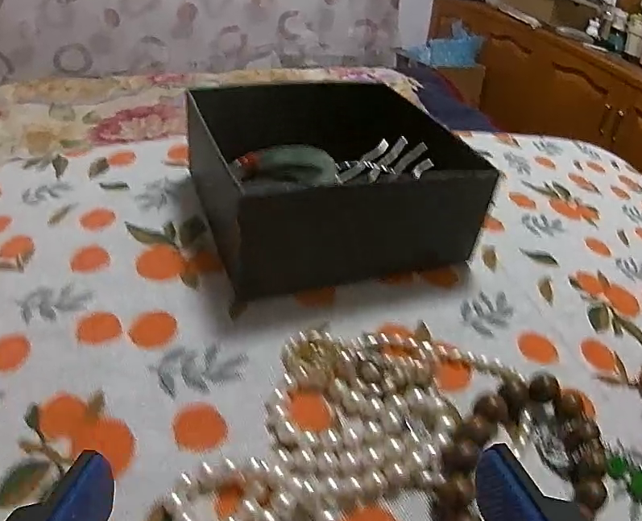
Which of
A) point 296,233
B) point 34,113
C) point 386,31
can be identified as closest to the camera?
point 296,233

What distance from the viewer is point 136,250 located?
0.787 ft

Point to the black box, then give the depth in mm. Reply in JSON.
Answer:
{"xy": [345, 190], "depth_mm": 198}

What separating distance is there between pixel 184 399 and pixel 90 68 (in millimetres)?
2043

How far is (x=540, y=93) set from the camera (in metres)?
1.628

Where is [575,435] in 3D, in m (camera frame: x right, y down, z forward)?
(0.102, 0.066, 0.169)

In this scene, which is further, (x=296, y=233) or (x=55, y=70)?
(x=55, y=70)

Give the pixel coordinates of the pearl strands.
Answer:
(337,456)

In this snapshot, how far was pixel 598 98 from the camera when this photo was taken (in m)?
1.392

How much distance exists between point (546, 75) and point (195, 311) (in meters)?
1.770

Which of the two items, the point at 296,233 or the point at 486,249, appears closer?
the point at 296,233

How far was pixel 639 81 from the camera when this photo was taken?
1230 millimetres

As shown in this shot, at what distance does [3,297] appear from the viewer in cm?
20.3

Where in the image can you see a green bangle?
[289,162]

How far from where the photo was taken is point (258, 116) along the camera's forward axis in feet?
0.960

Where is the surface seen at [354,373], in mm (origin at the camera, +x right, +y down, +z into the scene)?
(13, 44, 190)

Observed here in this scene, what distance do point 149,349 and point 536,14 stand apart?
6.296ft

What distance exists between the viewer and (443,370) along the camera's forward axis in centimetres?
20.1

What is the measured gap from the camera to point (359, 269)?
0.759ft

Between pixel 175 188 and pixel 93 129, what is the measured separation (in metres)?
0.895
